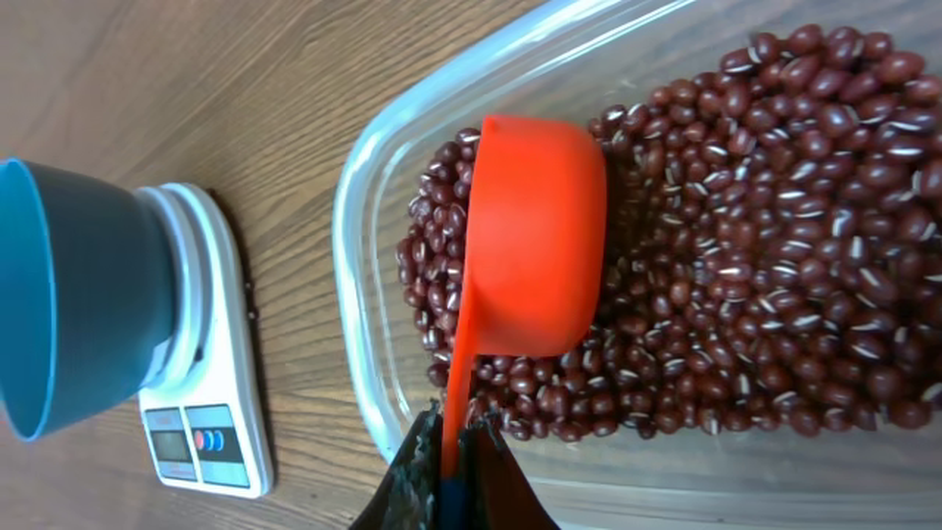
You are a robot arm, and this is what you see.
To point right at the beans near (766, 265), the image-frame shift for the gripper is up.
The distance between the lens and the beans near (766, 265) is 12.0 cm.
The approach-axis offset between the TCP and the orange scoop near (537, 237) is 2.3 cm.
Lining the jaws up with the orange scoop near (537, 237) requires a translation of 1.5 cm right and 3.4 cm up.
